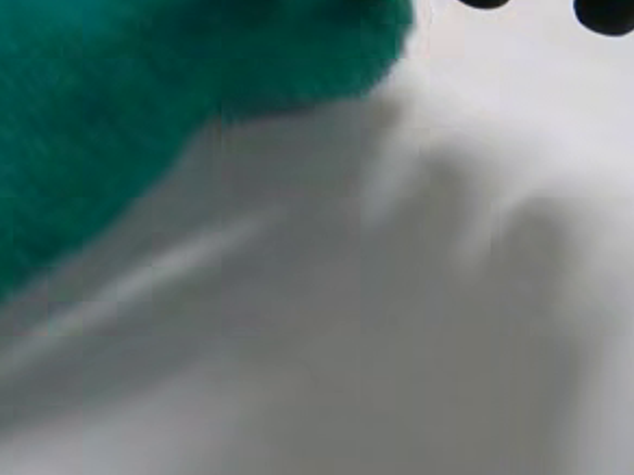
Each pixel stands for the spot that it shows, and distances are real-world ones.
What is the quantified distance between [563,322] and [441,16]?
0.150 m

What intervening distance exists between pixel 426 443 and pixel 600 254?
0.077m

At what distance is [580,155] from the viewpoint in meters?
0.235

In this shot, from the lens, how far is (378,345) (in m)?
0.158

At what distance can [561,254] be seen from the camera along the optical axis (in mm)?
194

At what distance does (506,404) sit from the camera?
15.3 cm

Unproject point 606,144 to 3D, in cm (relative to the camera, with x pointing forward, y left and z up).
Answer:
(24.3, -7.7, 2.5)

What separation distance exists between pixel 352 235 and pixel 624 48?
169 mm

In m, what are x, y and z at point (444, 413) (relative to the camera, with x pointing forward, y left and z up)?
(0.148, -0.021, -0.030)

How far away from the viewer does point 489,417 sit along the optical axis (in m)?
0.150

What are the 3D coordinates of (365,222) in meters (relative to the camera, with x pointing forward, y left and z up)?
(0.188, -0.010, 0.003)

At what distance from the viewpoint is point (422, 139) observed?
0.733 ft

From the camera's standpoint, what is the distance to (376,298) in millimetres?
168

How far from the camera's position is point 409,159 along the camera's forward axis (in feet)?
0.702

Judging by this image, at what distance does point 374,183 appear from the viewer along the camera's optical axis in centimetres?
20.1
